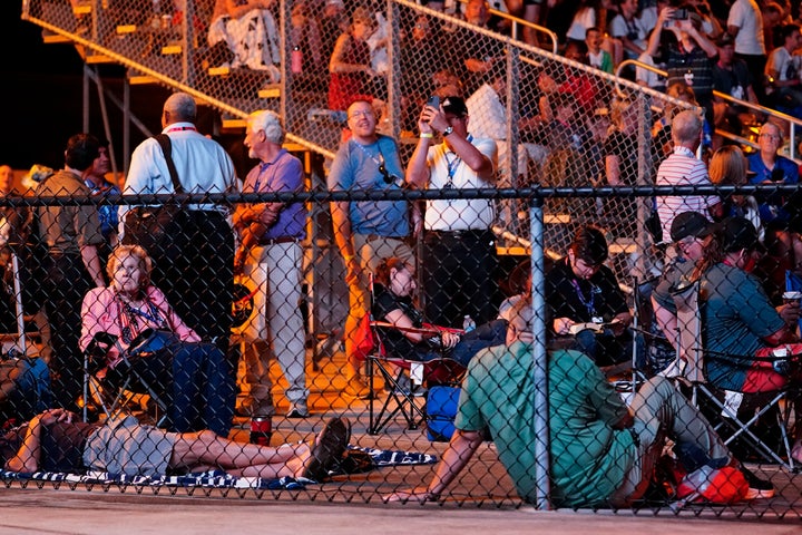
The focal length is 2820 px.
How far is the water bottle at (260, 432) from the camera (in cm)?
1582.8
